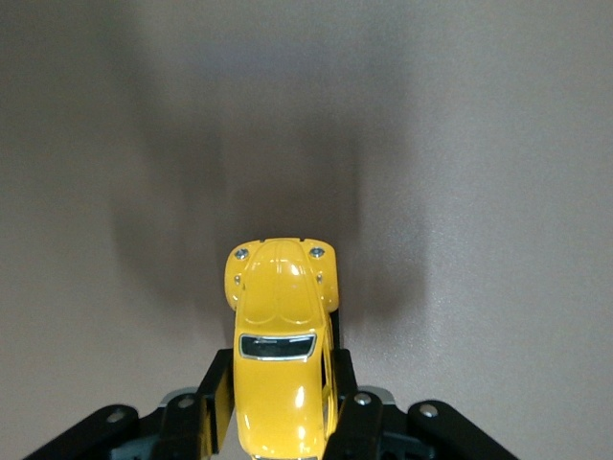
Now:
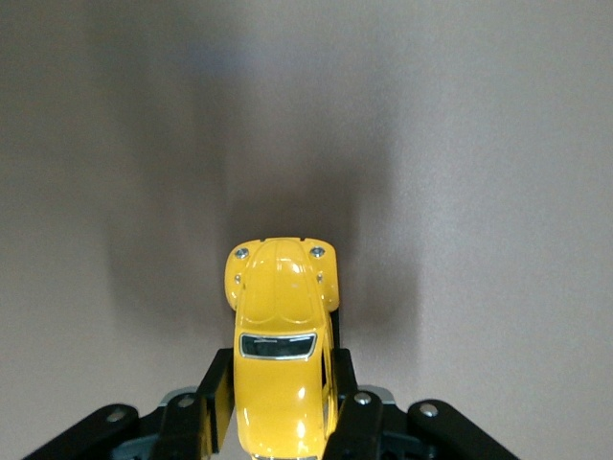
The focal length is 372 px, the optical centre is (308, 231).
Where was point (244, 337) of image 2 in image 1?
moved
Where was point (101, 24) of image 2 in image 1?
out of view
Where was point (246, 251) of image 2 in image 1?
moved
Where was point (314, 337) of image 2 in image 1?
moved
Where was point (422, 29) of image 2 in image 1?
out of view
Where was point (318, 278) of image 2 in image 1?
moved
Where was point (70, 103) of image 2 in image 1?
out of view
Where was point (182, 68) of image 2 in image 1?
out of view
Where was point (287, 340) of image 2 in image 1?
moved
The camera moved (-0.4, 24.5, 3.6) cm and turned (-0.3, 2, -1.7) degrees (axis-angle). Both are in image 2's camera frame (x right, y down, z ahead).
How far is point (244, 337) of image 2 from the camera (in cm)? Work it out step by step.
In image 1: it moved, so can't triangulate
Depth ≈ 13.3 cm
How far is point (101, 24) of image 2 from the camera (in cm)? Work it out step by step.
In image 1: out of view, so can't triangulate
Depth ≈ 15.5 cm
